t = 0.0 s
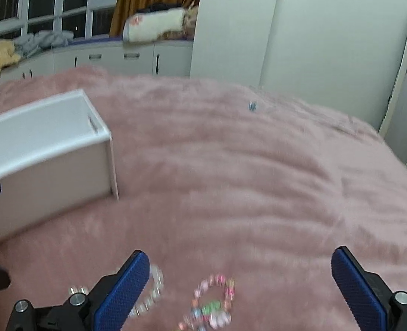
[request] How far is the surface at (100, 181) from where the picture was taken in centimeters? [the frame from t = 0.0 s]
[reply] 28.7 cm
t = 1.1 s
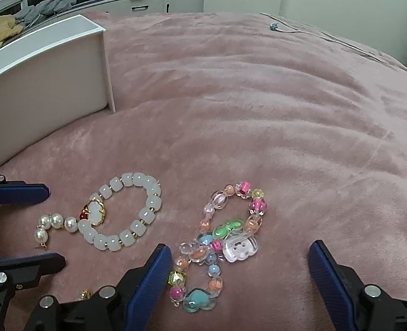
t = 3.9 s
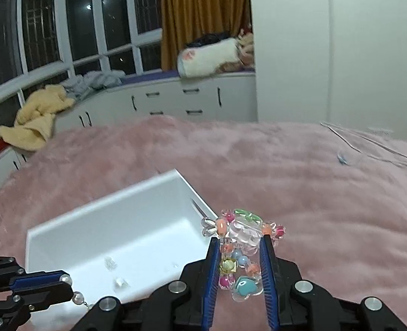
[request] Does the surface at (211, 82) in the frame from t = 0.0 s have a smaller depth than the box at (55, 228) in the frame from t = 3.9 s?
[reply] no
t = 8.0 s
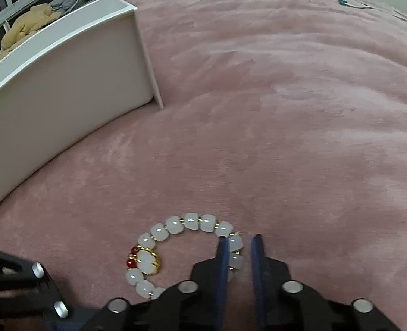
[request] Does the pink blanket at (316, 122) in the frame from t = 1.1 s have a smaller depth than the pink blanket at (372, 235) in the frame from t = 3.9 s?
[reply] yes
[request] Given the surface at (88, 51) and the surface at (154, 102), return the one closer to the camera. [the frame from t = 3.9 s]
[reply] the surface at (154, 102)
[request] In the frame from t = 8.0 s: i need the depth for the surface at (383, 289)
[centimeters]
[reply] 7.0 cm
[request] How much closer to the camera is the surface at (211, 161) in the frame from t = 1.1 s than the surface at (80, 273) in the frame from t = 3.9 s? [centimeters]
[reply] 16.3 cm
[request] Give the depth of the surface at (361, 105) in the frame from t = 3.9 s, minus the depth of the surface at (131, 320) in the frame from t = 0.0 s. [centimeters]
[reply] 81.8 cm
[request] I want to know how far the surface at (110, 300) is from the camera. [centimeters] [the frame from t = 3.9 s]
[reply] 7.0 cm
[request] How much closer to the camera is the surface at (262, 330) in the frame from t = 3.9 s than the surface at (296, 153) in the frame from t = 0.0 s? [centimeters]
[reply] 15.9 cm
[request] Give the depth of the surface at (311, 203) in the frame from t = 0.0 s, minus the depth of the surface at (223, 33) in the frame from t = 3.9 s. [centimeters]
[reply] -136.9 cm
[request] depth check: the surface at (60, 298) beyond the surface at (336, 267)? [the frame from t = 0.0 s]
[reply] yes
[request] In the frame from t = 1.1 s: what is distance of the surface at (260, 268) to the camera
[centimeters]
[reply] 11.2 cm
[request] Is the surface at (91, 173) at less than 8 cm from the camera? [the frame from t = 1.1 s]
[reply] no
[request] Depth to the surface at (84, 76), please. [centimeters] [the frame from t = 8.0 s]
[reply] 15.9 cm
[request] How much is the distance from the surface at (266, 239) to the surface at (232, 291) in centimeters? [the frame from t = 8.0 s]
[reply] 3.1 cm
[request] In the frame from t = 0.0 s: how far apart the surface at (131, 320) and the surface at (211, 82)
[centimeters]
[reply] 66.8 cm
